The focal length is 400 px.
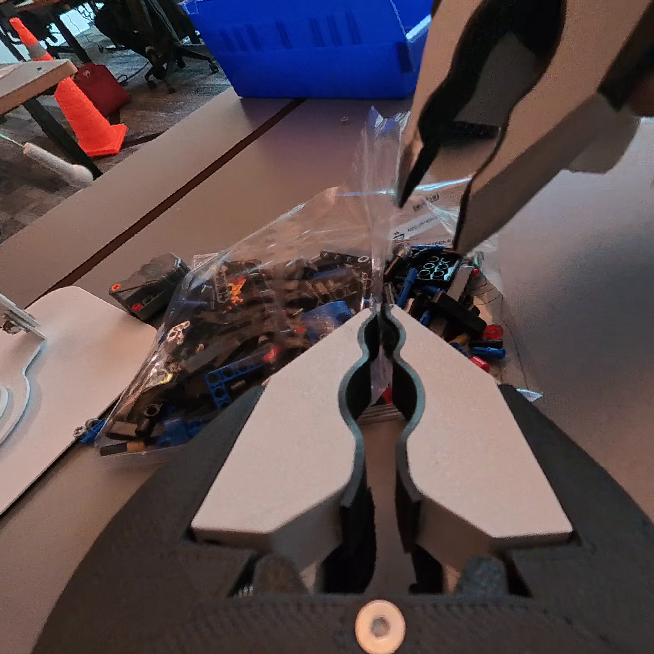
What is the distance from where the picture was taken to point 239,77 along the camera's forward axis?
53.6 centimetres

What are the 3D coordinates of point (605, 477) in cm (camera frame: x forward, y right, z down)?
(6.4, 5.1, 2.7)

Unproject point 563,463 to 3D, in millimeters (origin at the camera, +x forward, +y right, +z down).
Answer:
(68, 45, 26)

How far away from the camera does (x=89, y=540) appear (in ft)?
0.675

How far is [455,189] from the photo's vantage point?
28.3 centimetres

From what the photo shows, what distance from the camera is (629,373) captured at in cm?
15.9

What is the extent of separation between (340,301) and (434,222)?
102mm

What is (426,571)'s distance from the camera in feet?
0.463

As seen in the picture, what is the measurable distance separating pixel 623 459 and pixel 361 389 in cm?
11.9

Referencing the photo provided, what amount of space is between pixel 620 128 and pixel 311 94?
416 millimetres

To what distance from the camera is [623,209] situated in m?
0.219

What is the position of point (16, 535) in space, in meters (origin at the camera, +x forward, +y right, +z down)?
(0.224, -0.155, 0.108)

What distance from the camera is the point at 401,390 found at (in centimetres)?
10.3

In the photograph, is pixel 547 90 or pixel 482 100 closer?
pixel 547 90

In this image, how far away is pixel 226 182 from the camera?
415 mm

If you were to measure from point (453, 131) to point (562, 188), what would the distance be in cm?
12.0

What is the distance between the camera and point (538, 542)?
56mm

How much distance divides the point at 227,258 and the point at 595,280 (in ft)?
0.742

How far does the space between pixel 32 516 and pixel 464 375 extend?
0.245 m
